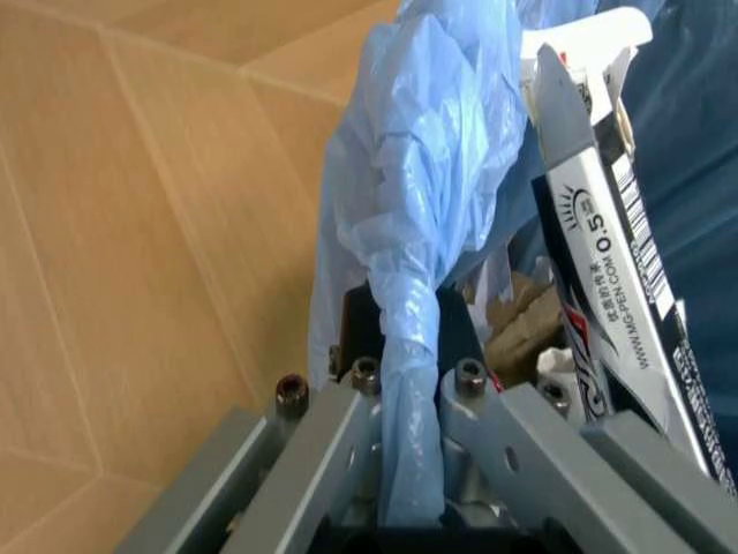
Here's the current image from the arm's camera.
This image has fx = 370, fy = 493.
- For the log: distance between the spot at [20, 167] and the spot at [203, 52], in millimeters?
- 247 mm
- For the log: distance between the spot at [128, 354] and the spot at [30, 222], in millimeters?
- 172 mm
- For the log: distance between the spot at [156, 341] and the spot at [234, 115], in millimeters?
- 244 mm
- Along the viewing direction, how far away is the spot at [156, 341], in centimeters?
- 39.7 cm
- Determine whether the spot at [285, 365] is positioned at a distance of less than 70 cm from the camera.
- Yep
